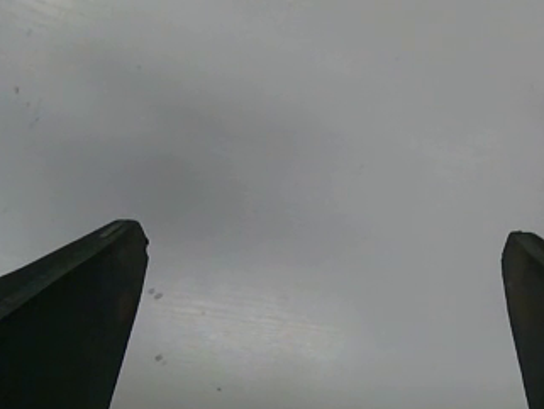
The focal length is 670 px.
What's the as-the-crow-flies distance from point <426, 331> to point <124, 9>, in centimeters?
Roughly 30 cm in a straight line.
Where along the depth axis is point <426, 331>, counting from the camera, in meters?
Point <426, 331> sits about 0.47 m away.
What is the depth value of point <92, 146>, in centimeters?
35 cm.
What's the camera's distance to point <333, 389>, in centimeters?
Looks like 46 cm.
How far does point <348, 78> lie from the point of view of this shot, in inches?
It's about 16 in away.
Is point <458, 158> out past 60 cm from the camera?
No.
